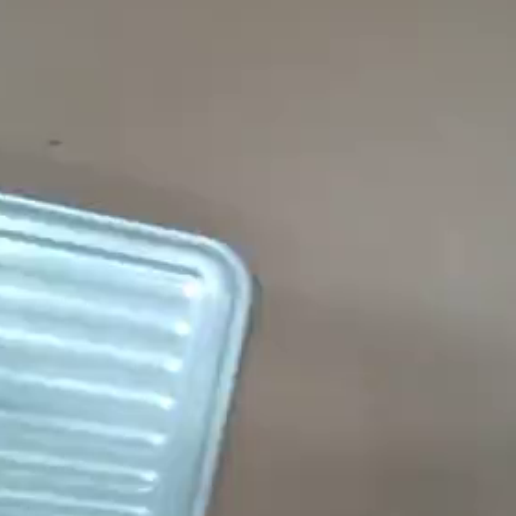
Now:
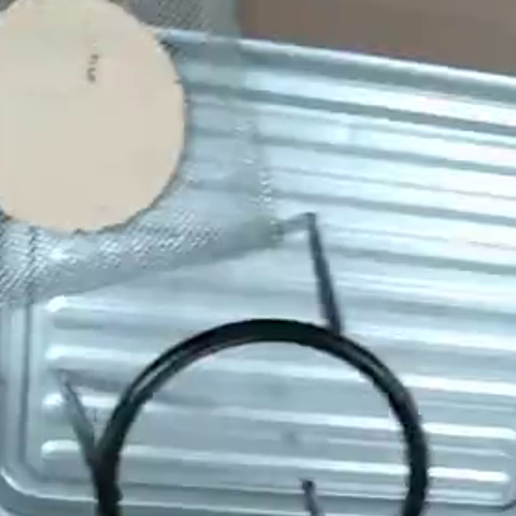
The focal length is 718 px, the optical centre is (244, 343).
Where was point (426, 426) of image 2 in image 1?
[68, 500]
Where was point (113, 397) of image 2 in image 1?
out of view
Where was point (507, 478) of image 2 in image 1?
out of view
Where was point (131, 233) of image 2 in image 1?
out of view
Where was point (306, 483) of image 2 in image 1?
out of view
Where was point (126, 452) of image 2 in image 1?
out of view
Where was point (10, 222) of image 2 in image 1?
out of view
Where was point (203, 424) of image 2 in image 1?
out of view
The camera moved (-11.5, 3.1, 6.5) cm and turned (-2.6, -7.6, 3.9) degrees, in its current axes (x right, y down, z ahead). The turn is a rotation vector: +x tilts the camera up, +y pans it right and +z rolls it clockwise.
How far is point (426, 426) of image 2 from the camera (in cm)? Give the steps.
In image 1: (68, 500)
Lens distortion: small
Corrected for the turn = (68, 500) rotated by (2.6, 7.6, -3.9) degrees = (177, 471)
Parallax in x = 177 - 426 = -249 px
Pixels from centre = 177 - 244 = -67 px
Depth = (focal length × move right - pixels from centre × move ahead) / parallax = (718 × (-11.5) - (-67) × 6.5) / (-249) = (-8257 - (-435.5)) / (-249) = -7821.5 / (-249) = 31.4 cm
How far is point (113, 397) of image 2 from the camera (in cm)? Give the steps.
In image 1: out of view, so can't triangulate
Estimated depth ≈ 29.4 cm
